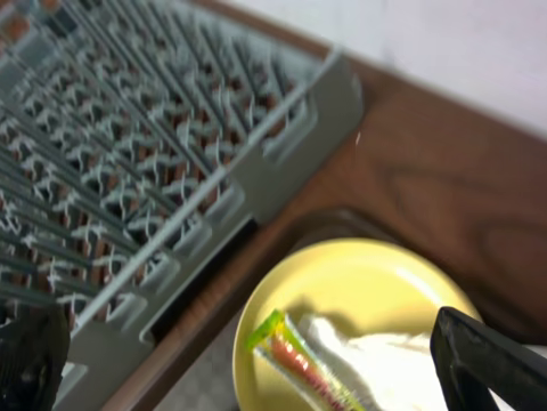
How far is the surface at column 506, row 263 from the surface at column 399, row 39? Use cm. 22.1 centimetres
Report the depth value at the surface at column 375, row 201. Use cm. 34.9 centimetres
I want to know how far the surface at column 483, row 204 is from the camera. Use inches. 12.8 inches
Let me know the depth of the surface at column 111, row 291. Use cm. 26.3 centimetres
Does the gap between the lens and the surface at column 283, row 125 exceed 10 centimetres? yep
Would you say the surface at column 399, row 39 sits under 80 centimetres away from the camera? yep
